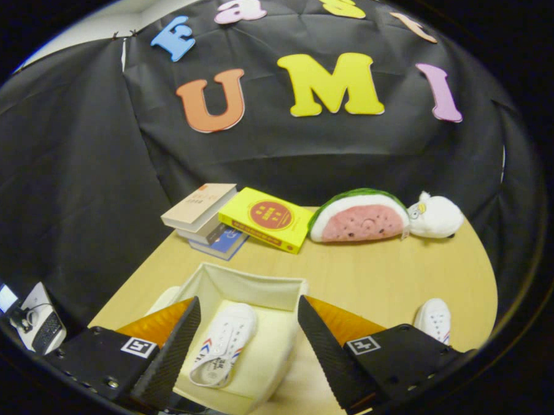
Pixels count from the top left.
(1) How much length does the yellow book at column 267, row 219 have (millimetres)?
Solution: Best guess, 254 millimetres.
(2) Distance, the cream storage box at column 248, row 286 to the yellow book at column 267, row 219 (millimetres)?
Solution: Straight line: 276 millimetres.
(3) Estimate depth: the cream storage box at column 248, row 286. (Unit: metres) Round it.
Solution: About 0.32 metres.
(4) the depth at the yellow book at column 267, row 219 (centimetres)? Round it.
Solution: Around 56 centimetres.
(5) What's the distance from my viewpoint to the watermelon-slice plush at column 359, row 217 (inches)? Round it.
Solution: Maybe 18 inches.
